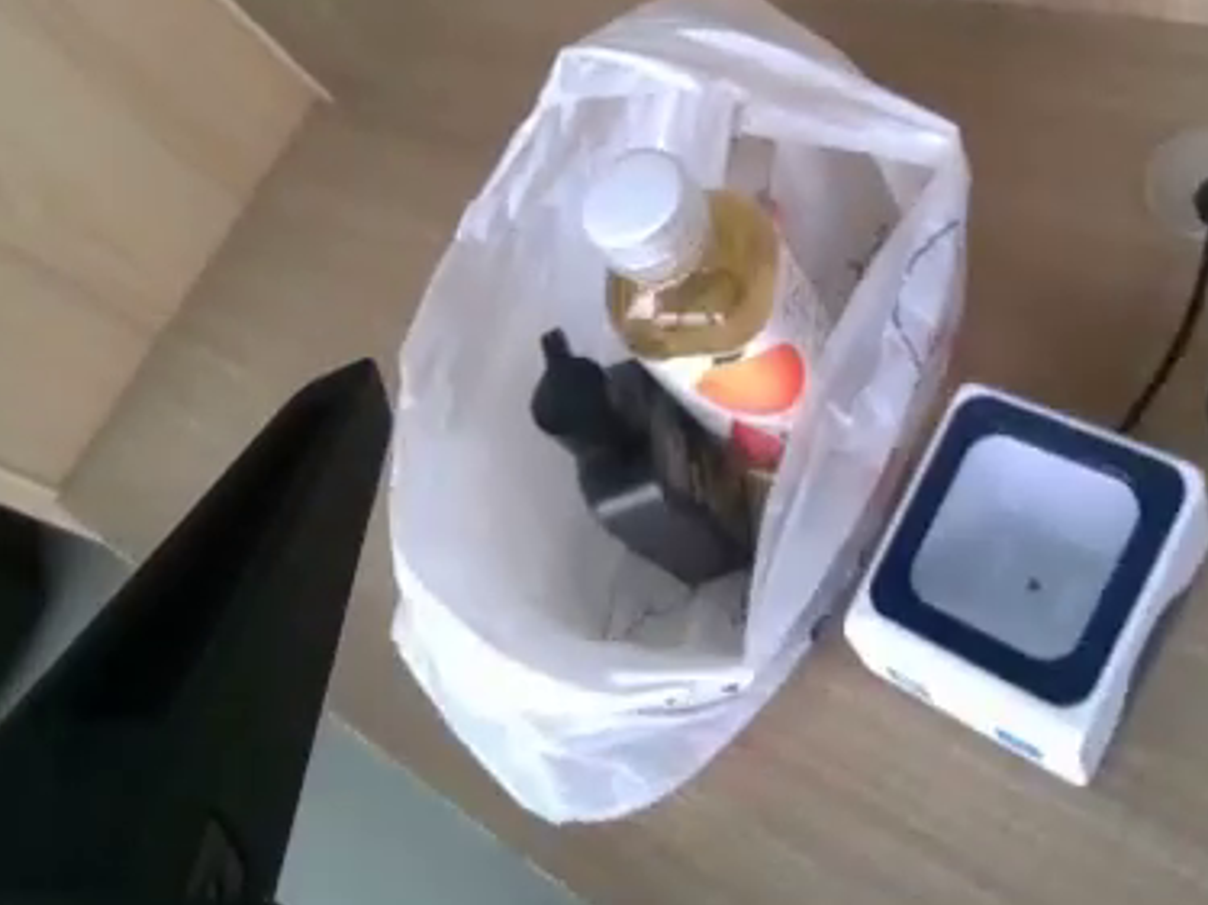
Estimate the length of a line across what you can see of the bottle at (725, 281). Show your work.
Actual size ≈ 6.8 cm
Edges: (644, 363), (778, 229)
Apparent size = √((778 − 644)² + (363 − 229)²) = 190 px
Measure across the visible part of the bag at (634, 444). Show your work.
Actual size ≈ 32.5 cm
Edges: (478, 758), (832, 50)
Apparent size = √((832 − 478)² + (758 − 50)²) = 792 px
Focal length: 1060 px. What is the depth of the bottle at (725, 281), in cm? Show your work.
Depth = focal length × actual size / apparent size = 1060 × 6.8 / 190 = 37.9 cm
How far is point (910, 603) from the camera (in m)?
0.371
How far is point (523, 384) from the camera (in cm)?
50.9
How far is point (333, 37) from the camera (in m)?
0.706
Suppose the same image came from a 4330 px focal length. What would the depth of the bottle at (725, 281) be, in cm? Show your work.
Depth = focal length × actual size / apparent size = 4330 × 6.8 / 190 = 155.0 cm
